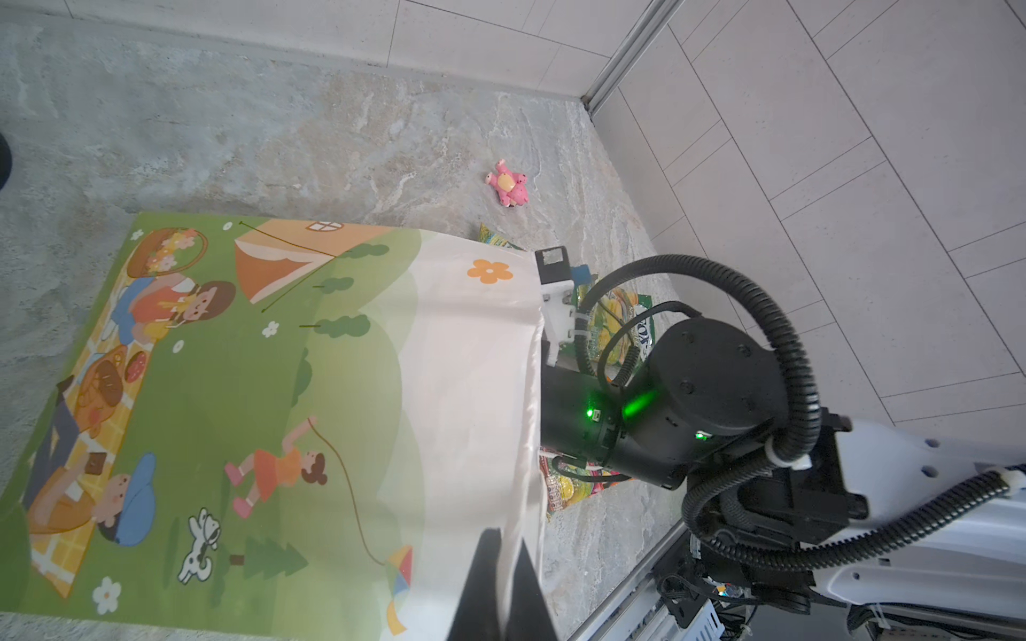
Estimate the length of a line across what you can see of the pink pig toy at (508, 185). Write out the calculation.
Physical span ≈ 6.1 cm
Edges: (494, 174), (527, 201)
Apparent span = sqrt((527 - 494)^2 + (201 - 174)^2) = 43 px
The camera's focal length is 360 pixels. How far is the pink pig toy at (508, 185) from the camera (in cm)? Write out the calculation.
Depth = focal length * physical span / apparent span = 360 * 6.1 / 43 = 51.1 cm
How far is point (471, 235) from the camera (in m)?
0.482
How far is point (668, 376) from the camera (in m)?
0.177
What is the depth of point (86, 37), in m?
0.338
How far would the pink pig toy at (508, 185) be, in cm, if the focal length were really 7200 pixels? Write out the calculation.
Depth = focal length * physical span / apparent span = 7200 * 6.1 / 43 = 1021.4 cm
